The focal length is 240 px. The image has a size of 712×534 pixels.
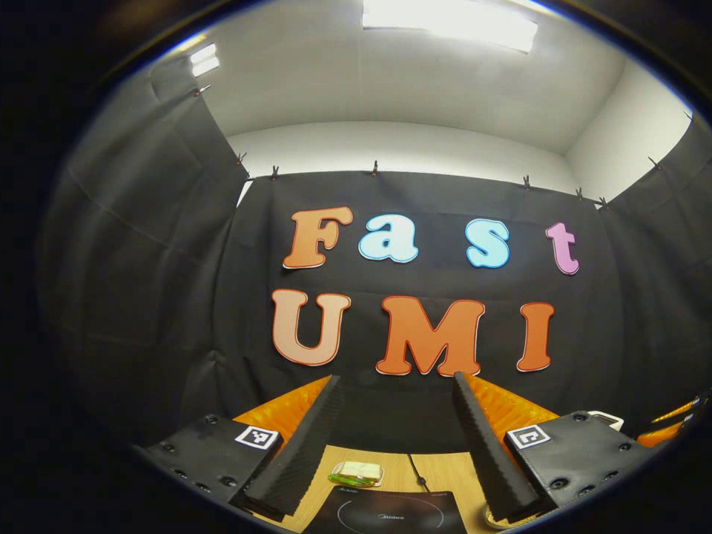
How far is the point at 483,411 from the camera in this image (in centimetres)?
8.1

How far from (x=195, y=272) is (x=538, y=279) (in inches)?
51.81

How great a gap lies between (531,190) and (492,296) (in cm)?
70.6

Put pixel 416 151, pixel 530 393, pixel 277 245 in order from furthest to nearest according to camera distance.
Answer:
pixel 416 151, pixel 277 245, pixel 530 393

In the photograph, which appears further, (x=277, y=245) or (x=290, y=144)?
(x=290, y=144)

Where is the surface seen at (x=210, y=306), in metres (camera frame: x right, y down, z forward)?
(-0.583, 0.173, 0.799)

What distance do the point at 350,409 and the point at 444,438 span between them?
1.201 ft

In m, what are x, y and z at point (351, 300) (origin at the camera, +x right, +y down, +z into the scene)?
(-0.016, 0.131, 0.805)

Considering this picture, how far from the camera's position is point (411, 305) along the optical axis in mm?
755

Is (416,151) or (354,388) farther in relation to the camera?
(416,151)

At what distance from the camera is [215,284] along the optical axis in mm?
856

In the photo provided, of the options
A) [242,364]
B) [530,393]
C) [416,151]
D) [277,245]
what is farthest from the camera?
[416,151]

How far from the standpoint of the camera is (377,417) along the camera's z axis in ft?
2.158

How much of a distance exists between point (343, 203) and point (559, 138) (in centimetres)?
245.0

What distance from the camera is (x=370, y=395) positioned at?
681mm

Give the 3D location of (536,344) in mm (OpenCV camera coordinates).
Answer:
(605, 309, 596)

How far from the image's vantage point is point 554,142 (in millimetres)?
1486

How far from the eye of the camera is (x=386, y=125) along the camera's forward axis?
2085 millimetres

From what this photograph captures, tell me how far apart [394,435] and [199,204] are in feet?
4.175

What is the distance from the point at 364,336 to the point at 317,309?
0.196m

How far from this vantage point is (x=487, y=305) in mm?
701

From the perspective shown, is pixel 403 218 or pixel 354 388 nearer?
pixel 354 388

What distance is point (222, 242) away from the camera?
3.131ft
